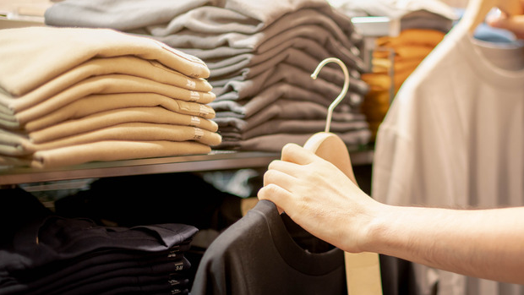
distance camera to the stack of folded t-shirt at (248, 52) = 33.5 inches.
